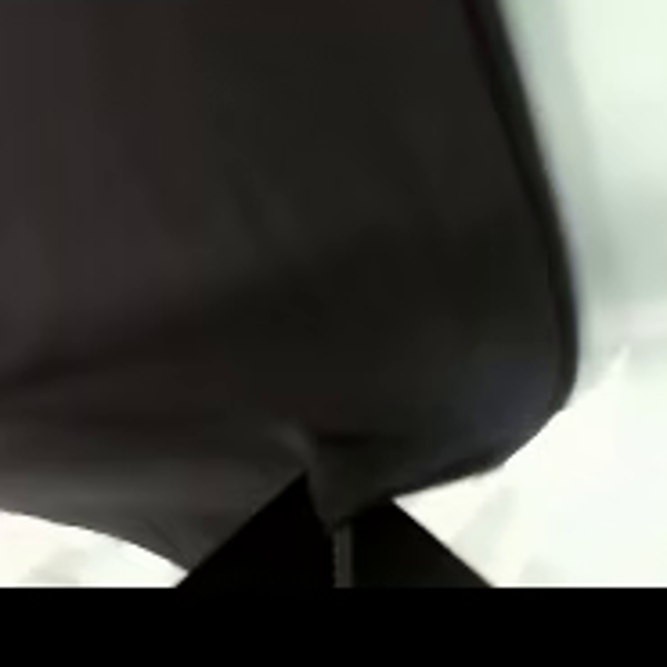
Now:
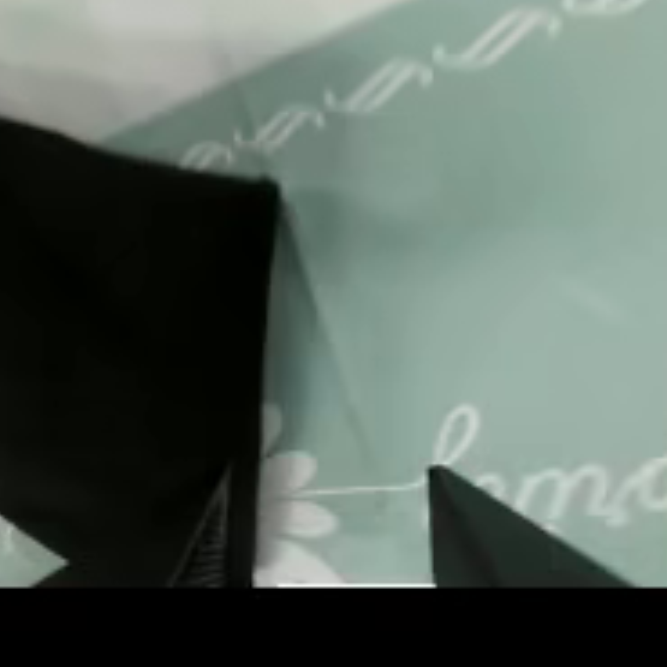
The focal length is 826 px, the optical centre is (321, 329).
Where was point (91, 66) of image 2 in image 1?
out of view
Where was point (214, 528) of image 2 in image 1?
on the gripper
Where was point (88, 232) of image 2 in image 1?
out of view
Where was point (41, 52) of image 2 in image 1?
out of view
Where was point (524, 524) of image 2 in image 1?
on the gripper
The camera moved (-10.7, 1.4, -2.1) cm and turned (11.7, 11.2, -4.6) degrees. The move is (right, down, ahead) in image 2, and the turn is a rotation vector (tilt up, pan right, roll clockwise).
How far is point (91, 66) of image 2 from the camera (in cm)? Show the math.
In image 1: out of view, so can't triangulate
Estimated depth ≈ 29.4 cm
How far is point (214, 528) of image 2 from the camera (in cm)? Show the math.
In image 1: it moves with the camera, so can't triangulate
Estimated depth ≈ 17.2 cm
